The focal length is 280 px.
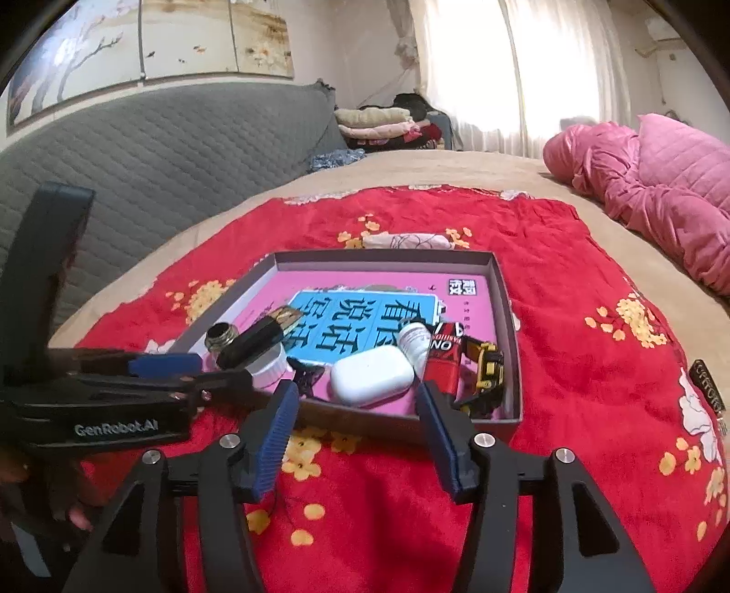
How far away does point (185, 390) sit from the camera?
0.11 m

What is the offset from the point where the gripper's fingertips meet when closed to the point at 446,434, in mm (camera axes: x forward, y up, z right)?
(-51, -1, 26)

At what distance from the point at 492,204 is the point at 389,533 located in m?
0.60

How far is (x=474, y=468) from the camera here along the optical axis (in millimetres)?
66

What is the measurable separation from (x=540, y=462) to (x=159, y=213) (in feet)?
3.13

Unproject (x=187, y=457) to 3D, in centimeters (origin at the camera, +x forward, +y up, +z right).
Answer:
(6.6, -4.4, -5.3)

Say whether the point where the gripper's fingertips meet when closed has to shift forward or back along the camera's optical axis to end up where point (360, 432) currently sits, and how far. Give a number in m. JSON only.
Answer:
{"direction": "forward", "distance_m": 0.048}

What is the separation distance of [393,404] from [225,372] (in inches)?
4.53

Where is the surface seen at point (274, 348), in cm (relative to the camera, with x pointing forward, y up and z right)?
(23.1, -3.1, -7.2)

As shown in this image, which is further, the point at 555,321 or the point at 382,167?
the point at 382,167

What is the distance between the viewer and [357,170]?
1.07 meters

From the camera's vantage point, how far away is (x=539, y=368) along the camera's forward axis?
0.642 feet

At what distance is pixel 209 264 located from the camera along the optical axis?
0.46 meters

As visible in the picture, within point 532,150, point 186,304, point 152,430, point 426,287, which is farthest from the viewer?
point 532,150

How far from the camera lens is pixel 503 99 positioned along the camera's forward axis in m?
1.73

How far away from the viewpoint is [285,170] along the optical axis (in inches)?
46.35

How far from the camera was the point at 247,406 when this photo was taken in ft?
0.70

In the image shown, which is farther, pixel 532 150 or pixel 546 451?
pixel 532 150

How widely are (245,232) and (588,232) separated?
2.411ft

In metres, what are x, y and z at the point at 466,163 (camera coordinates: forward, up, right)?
(1.060, 0.663, 0.469)

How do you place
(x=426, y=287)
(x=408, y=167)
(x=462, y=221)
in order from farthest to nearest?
(x=408, y=167)
(x=462, y=221)
(x=426, y=287)

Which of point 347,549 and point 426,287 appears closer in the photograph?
point 347,549

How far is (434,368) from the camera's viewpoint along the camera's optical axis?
0.551ft

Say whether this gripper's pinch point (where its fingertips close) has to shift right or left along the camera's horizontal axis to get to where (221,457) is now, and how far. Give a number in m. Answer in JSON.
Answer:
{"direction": "left", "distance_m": 0.040}

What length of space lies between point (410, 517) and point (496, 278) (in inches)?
9.39

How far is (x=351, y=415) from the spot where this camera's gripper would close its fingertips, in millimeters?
43

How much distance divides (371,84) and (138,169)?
246.2cm
